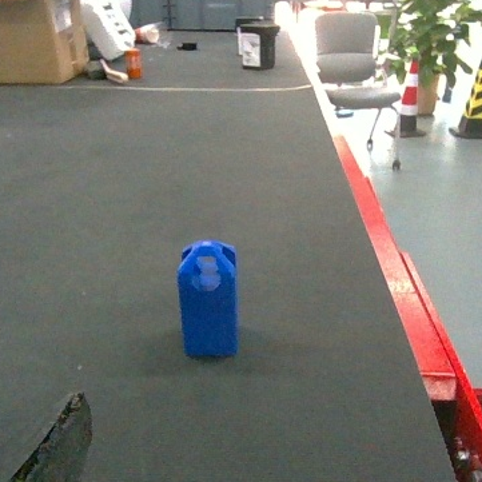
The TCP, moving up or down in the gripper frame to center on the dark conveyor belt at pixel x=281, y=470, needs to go 216 millimeters down.
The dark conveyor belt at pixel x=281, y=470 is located 279 millimeters from the end effector's fingertips.
